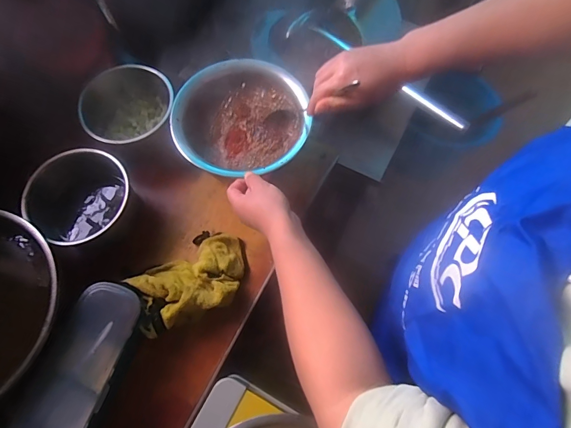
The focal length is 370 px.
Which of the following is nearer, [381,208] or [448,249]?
[448,249]

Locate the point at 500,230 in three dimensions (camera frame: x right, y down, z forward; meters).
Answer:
(0.136, 0.010, 0.231)

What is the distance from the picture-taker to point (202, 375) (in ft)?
1.762

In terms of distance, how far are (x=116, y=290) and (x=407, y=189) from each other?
3.264ft

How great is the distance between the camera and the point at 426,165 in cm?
124.2

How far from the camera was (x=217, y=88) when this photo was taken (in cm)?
59.6

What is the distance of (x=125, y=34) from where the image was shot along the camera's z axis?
0.810 meters

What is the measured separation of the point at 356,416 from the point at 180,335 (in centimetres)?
33.0

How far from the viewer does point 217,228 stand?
60.5cm

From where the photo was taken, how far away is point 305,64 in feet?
3.150

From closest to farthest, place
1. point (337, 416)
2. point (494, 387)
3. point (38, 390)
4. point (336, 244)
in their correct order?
point (494, 387) < point (337, 416) < point (38, 390) < point (336, 244)

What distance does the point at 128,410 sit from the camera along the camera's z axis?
1.660 ft

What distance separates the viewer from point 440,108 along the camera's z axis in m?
0.598

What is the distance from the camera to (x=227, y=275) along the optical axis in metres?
0.556

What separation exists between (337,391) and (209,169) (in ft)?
1.121

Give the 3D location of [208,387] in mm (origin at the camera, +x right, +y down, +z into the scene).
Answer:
(-112, 253, 533)

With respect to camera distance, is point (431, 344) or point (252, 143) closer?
point (431, 344)

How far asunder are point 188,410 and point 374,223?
84.2 cm

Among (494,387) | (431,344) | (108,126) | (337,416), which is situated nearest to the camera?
(494,387)

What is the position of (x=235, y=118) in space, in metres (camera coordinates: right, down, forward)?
(-0.082, -0.158, 0.602)

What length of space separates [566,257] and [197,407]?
49.8 centimetres

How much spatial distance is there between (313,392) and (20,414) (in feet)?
1.256
